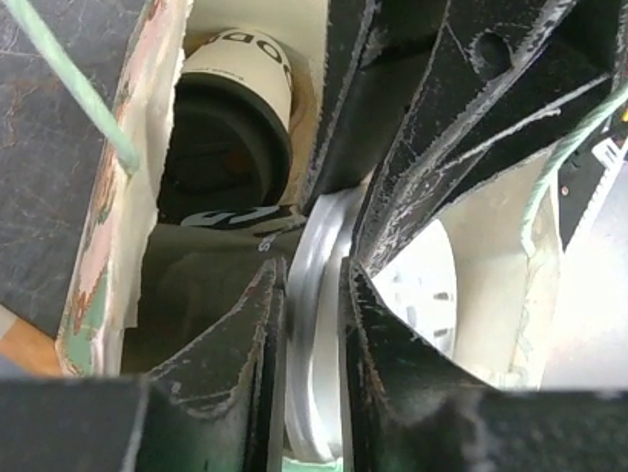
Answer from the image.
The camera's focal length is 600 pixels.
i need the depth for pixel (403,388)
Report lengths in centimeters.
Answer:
7.6 cm
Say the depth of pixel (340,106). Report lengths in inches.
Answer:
5.5 in
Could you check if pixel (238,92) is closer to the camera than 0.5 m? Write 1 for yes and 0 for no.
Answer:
1
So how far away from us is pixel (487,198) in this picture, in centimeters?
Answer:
21.4 cm
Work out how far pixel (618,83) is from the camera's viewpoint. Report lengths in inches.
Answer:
4.9 in
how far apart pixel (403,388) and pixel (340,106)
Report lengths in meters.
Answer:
0.081 m
